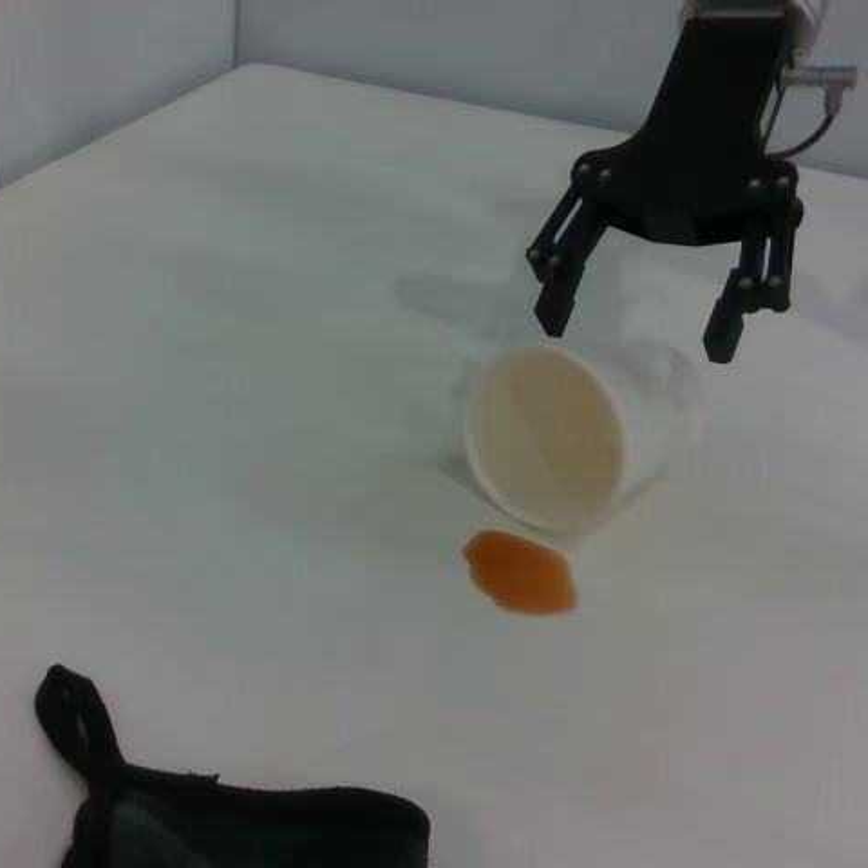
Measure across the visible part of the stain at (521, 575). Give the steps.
Real span ≈ 4.2 cm
Opposite edges: (463, 556), (576, 594)
Span in pixels = √((576 − 463)² + (594 − 556)²) = 119 px
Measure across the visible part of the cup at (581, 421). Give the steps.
Real span ≈ 7.2 cm
Opposite edges: (579, 346), (585, 534)
Span in pixels = √((585 − 579)² + (534 − 346)²) = 188 px
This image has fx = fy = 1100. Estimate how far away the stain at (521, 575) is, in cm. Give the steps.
Distance = focal length × real span ÷ span in pixels = 1100 × 4.2 ÷ 119 = 38.8 cm
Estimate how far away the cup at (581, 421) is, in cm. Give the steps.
Distance = focal length × real span ÷ span in pixels = 1100 × 7.2 ÷ 188 = 42.1 cm
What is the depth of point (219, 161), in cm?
72.8
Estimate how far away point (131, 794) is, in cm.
28.7
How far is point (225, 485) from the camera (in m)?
0.424
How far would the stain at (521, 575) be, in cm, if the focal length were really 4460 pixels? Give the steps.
Distance = focal length × real span ÷ span in pixels = 4460 × 4.2 ÷ 119 = 157.4 cm
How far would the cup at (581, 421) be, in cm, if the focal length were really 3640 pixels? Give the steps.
Distance = focal length × real span ÷ span in pixels = 3640 × 7.2 ÷ 188 = 139.4 cm
